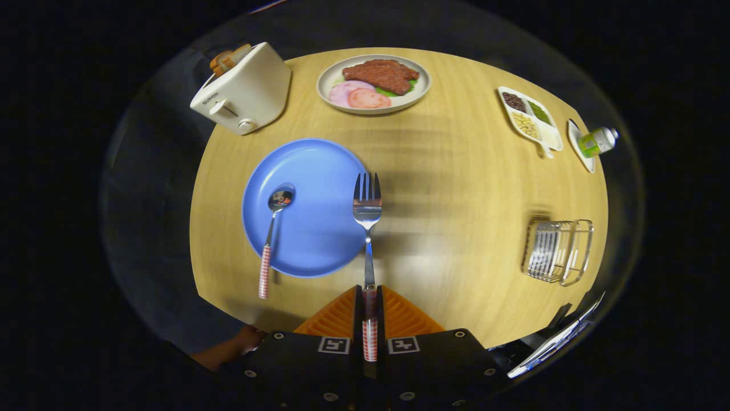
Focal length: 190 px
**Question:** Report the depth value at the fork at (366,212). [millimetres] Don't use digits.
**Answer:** Two hundred eleven millimetres.

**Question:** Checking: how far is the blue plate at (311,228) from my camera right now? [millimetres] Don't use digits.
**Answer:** Two hundred fifty-eight millimetres.

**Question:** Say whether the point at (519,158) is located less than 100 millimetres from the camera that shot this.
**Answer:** No.

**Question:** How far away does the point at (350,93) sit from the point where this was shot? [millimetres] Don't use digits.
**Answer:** Two hundred fifty-six millimetres.

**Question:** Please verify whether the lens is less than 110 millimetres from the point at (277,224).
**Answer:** No.

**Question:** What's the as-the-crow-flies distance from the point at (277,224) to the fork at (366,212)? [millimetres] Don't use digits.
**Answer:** One hundred fifty-two millimetres.

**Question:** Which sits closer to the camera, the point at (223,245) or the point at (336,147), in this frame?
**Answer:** The point at (336,147).

